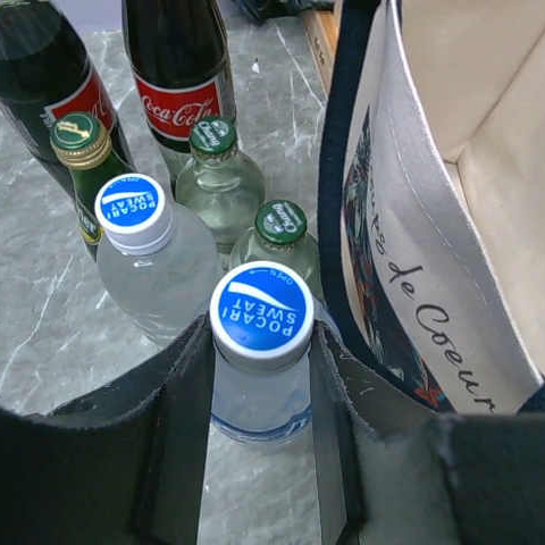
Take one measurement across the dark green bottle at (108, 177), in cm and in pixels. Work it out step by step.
Physical span ≈ 3.6 cm
Edge pixels: (74, 189), (132, 169)
Apparent span = √((132 − 74)² + (189 − 169)²) = 61 px
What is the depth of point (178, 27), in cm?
23.7
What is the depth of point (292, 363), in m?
0.128
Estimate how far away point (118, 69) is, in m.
0.487
